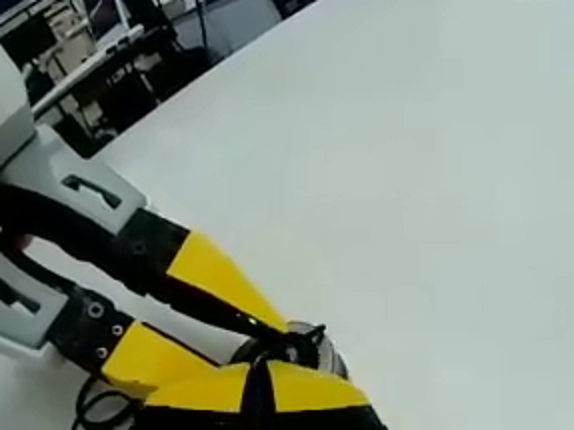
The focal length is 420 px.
What's the depth of pixel (499, 399) in this frame, in cm? Reply in plain English.
=> It's roughly 11.1 cm from the lens.
What's the depth of pixel (545, 161) in this frame, in cm? Reply in plain English.
=> It's roughly 17.6 cm from the lens.
What's the depth of pixel (473, 357) in this frame, in cm? Reply in plain English.
=> It's roughly 12.8 cm from the lens.
